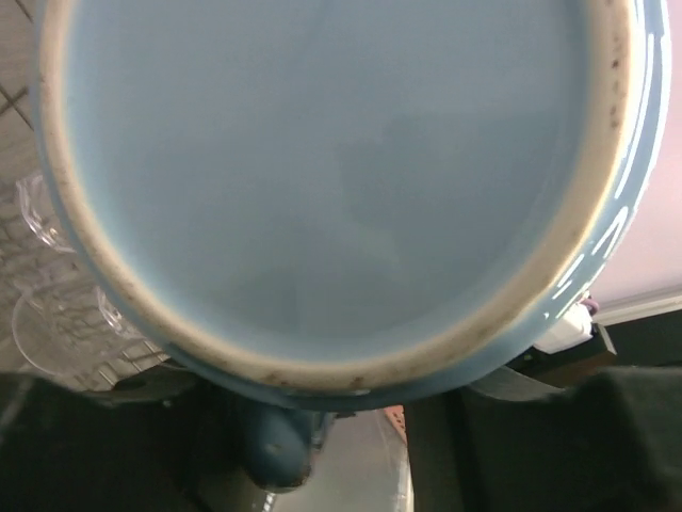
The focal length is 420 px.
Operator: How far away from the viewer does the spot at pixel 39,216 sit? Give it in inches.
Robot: Maybe 10.9 inches.
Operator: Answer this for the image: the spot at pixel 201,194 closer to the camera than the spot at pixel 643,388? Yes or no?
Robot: No
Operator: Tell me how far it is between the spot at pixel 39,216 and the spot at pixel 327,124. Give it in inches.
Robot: It comes to 11.3 inches.
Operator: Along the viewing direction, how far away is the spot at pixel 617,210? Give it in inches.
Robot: About 2.6 inches from the camera.
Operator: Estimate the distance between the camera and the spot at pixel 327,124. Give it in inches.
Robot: About 2.9 inches from the camera.
